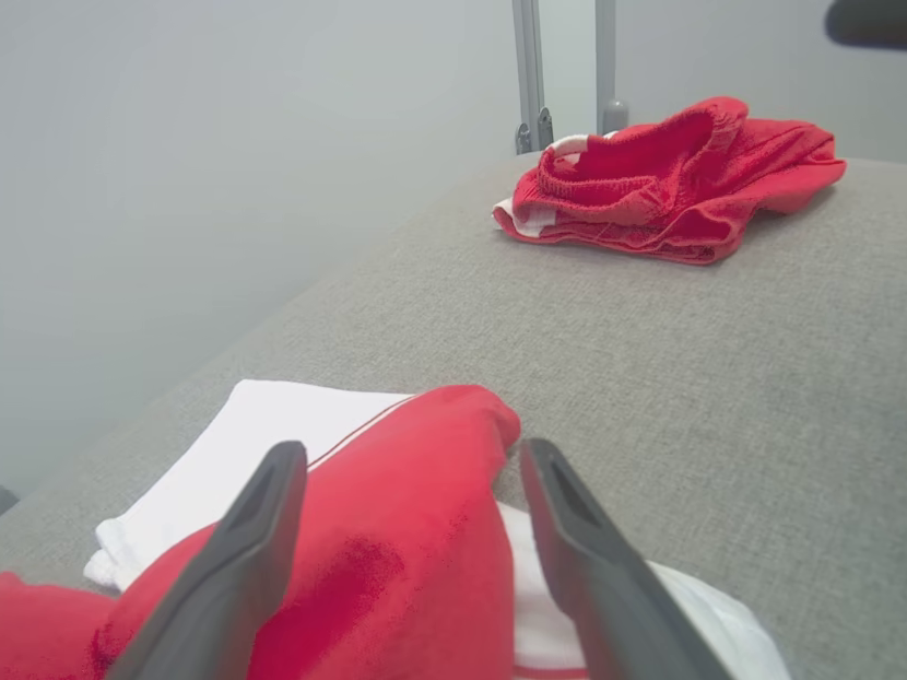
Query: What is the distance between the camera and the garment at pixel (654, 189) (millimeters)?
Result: 277 mm or so.
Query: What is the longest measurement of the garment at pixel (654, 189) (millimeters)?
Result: My estimate is 199 mm.
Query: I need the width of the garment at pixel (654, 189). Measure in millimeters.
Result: 76 mm
